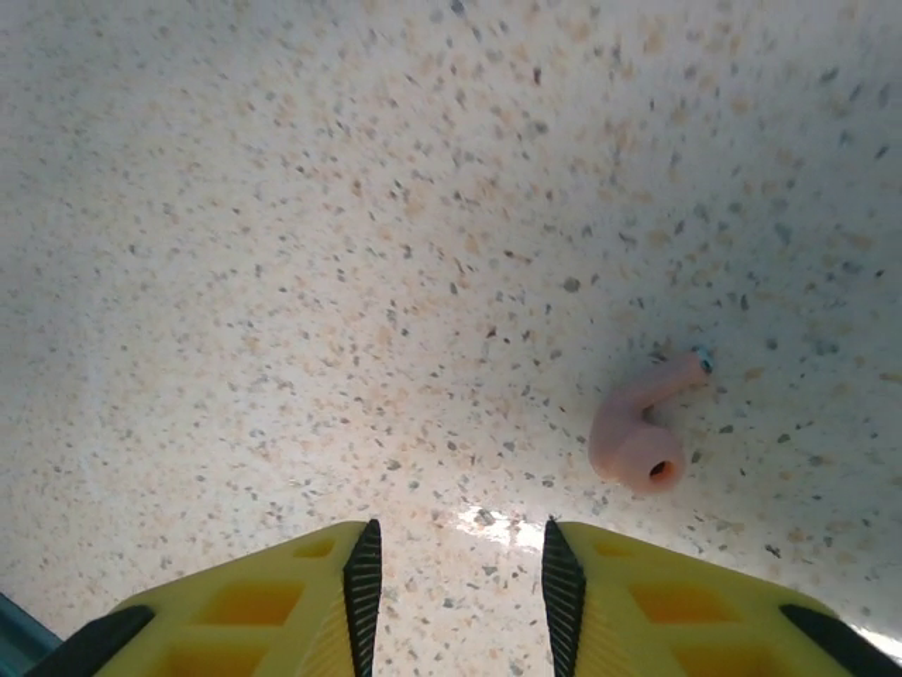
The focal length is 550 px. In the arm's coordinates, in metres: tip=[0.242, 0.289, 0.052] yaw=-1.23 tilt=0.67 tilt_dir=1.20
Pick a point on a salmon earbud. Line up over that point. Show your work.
Salmon earbud: pixel (634, 452)
Where the gripper would land: (554, 483)
Offset right in the image ≈ 0.020 m
Offset up in the image ≈ 0.012 m
Image right, in the arm's axes = (cos(yaw), sin(yaw)) = (cos(-1.23), sin(-1.23)) = (0.334, -0.942)
Image up, in the arm's axes = (-sin(yaw), cos(yaw)) = (0.942, 0.334)
Move = offset right × image right + offset up × image up = 0.020 × (0.334, -0.942) + 0.012 × (0.942, 0.334) = (0.018, -0.015) m
Goal = tip + move = (0.242, 0.289) + (0.018, -0.015) = (0.260, 0.274) m
Length of the move = √(0.018² + (-0.015)²) = 0.023 m
Already lined up (within 0.02 m)? 0.023 ≥ 0.02, so no
